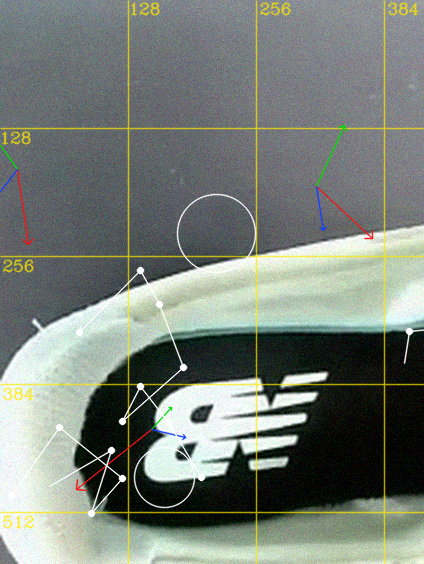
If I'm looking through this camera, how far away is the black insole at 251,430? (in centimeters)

13.6

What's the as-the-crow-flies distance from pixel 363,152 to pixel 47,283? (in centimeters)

15.5

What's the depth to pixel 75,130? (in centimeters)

20.5

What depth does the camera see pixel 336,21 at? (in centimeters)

23.7

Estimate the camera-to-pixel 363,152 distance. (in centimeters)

21.1

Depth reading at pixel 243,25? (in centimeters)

22.9

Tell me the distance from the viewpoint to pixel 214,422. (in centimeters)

13.5

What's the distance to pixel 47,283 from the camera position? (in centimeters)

18.4

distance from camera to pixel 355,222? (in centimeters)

20.0

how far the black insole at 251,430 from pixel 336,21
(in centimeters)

23.5

